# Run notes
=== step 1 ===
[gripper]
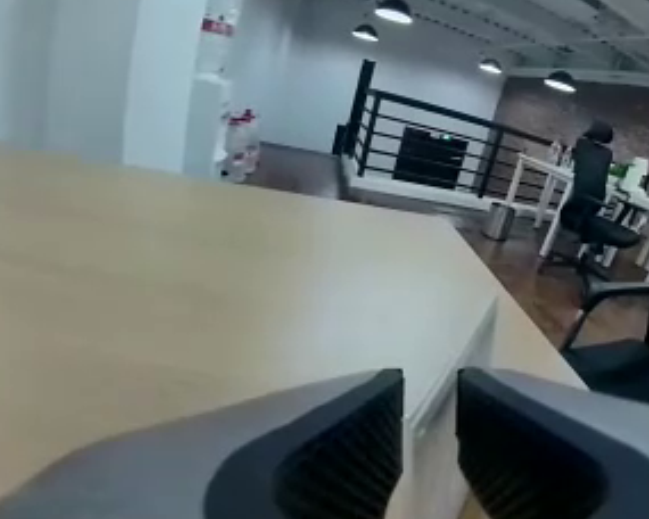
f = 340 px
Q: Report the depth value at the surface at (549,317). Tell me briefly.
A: Roughly 5.4 feet.
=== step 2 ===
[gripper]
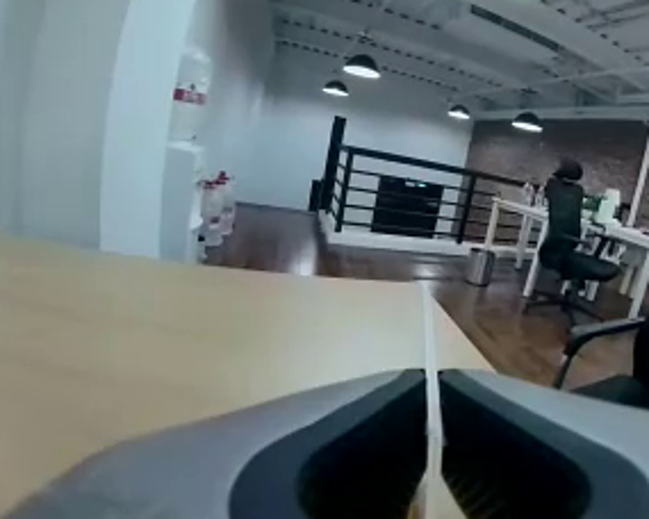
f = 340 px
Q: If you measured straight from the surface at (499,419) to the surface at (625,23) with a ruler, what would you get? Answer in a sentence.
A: It's about 12.7 feet.
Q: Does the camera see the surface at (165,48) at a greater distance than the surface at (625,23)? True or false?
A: False.
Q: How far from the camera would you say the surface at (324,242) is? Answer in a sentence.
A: The camera is 10.5 feet from the surface at (324,242).
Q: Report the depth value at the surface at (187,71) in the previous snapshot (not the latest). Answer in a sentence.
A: That's 3.6 feet.
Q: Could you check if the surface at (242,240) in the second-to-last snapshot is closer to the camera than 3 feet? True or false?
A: True.
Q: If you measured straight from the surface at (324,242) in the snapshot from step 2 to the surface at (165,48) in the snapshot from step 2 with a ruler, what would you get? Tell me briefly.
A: Close to 7.7 feet.
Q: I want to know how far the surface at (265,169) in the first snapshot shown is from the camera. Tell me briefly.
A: Roughly 10.1 feet from the viewpoint.
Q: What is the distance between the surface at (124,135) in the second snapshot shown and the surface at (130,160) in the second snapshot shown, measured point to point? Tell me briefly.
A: Best guess: 0.3 feet.
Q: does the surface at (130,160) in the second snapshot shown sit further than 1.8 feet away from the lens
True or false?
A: True.
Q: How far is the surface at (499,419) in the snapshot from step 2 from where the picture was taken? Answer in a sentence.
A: Its depth is about 0.2 feet.
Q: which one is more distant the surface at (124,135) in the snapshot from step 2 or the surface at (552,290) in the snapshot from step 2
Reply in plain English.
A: The surface at (552,290) in the snapshot from step 2, by depth.
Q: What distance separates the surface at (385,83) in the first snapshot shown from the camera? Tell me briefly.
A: Estimated at 13.4 feet.
